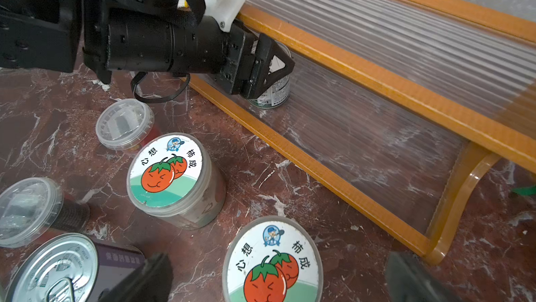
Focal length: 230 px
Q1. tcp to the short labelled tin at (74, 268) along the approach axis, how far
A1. 6.6 cm

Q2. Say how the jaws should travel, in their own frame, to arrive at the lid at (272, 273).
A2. 0.5 cm to the left, 9.3 cm down and 5.7 cm forward

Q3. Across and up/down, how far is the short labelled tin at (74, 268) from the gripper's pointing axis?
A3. 18.2 cm to the left and 10.4 cm down

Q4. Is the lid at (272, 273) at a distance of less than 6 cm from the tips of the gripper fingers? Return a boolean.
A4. false

